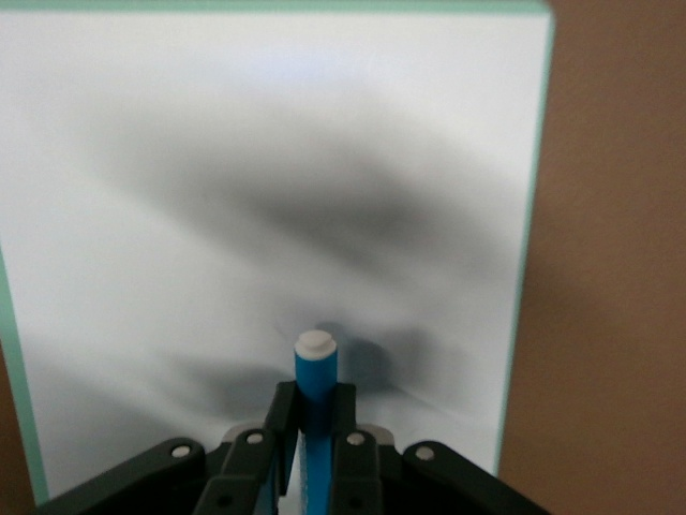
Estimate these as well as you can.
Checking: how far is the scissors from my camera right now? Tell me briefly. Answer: No scissors in view, so I can't say.
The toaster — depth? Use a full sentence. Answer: This image doesn't seem to have a toaster in it.
How far is the spot at pixel [26, 126] from me, looking through this camera? Tell me briefly. Answer: 6.2 inches or so.
Next: the spot at pixel [631, 396] or the spot at pixel [411, 28], which is closer to the camera? Tell me briefly. Answer: Should be the spot at pixel [411, 28].
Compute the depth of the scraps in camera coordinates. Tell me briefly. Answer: I can't see the scraps here.
Find a blue marker. Give the pixel, then the depth in inches. Answer: [315, 402], 5.9 inches
